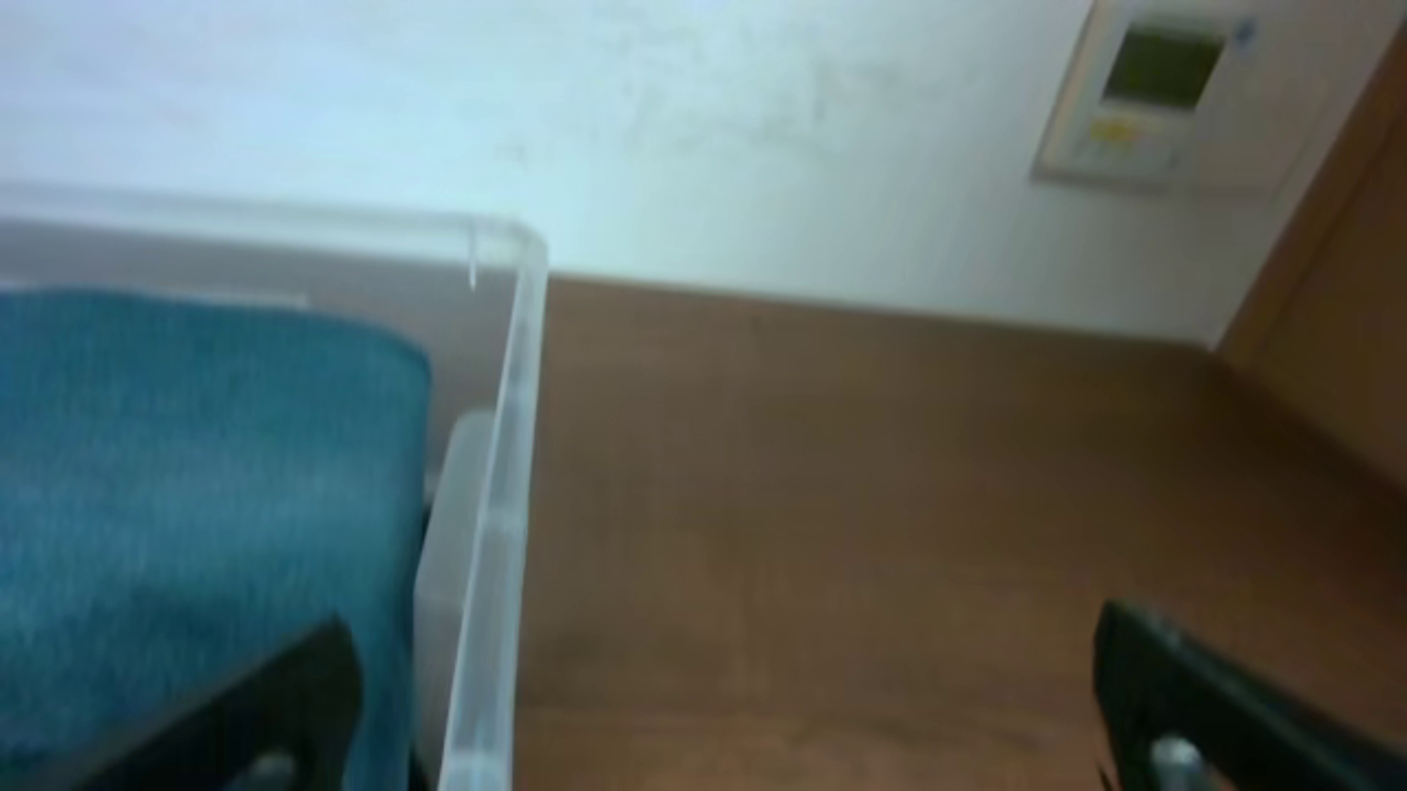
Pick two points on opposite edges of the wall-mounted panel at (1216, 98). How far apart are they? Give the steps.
Actual size ~ 20.5 cm
Edges: (1062, 93), (1322, 102)
Apparent size = sqrt((1322 - 1062)**2 + (102 - 93)**2) = 260 px
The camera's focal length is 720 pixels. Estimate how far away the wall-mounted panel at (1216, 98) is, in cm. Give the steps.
Distance from the camera = focal length * actual size / apparent size = 720 * 20.5 / 260 = 56.8 cm
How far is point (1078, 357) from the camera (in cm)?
61.7
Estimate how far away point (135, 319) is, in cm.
25.3
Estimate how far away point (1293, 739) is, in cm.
6.1
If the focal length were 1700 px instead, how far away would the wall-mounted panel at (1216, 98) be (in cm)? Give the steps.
Distance from the camera = focal length * actual size / apparent size = 1700 * 20.5 / 260 = 134.0 cm
